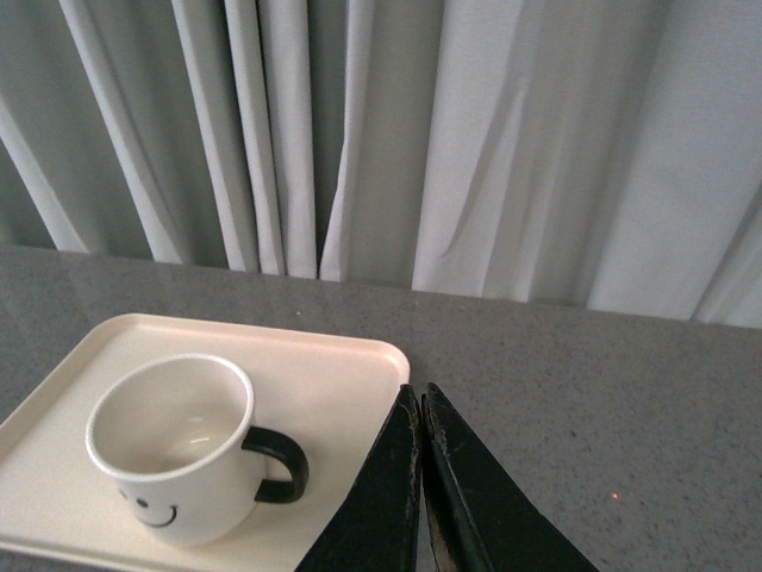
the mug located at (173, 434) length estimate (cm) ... 12
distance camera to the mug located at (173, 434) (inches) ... 14
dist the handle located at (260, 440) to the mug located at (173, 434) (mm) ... 118
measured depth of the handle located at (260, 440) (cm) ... 28
